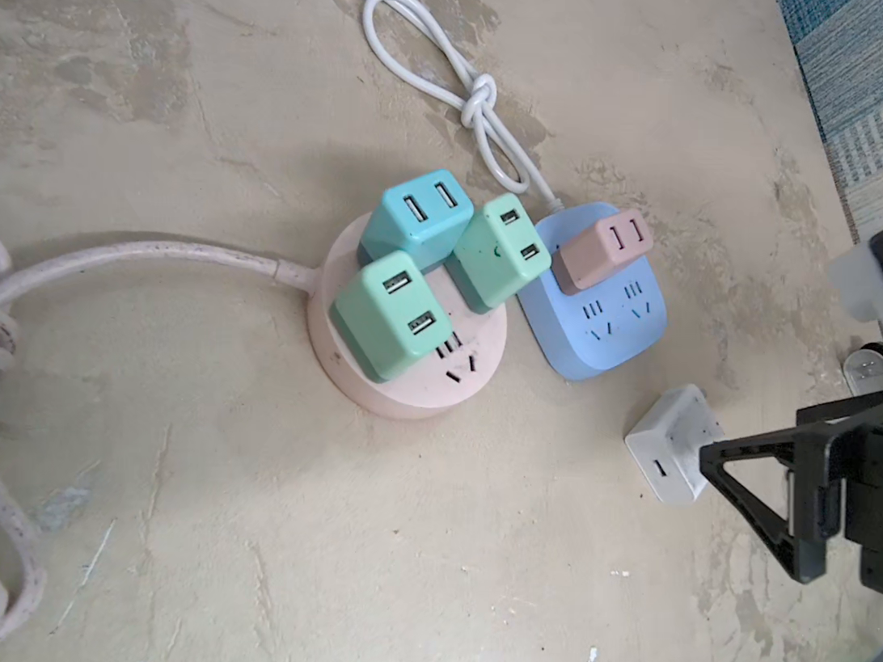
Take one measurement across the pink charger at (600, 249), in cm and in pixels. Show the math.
Actual size ≈ 5.8 cm
Edge pixels: (556, 277), (645, 223)
Size in pixels = √((645 - 556)² + (277 - 223)²) = 104 px
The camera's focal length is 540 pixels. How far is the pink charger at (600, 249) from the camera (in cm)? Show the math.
Distance from the camera = focal length · actual size / size in pixels = 540 · 5.8 / 104 = 30.1 cm
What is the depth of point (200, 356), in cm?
24.3
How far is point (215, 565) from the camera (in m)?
0.229
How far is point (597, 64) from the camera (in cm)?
45.2
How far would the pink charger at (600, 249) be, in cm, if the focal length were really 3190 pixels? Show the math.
Distance from the camera = focal length · actual size / size in pixels = 3190 · 5.8 / 104 = 177.9 cm
